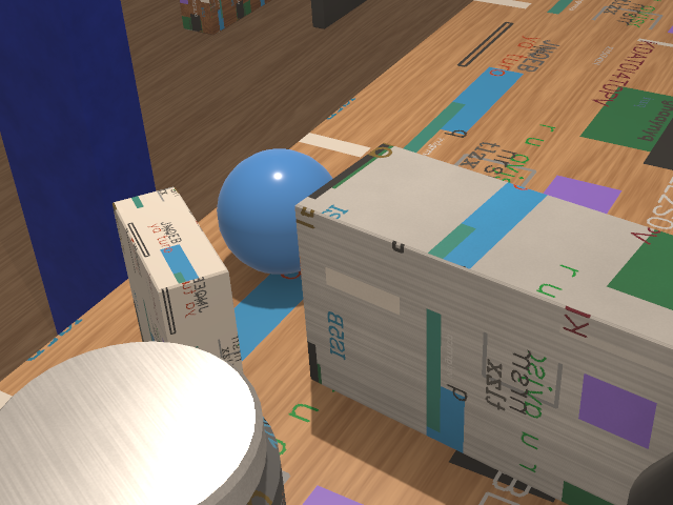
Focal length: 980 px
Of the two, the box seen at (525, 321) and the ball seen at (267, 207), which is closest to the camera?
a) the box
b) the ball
a
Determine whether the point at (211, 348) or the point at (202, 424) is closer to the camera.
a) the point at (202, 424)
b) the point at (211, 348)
a
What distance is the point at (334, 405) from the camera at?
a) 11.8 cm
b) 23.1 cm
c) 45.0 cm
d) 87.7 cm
c
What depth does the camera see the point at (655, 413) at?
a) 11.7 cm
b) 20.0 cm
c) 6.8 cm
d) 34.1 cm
d
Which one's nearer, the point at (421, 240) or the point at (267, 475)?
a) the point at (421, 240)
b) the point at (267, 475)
b
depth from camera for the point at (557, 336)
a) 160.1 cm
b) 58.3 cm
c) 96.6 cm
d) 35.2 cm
d
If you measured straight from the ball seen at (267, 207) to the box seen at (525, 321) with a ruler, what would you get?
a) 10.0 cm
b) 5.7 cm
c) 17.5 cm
c
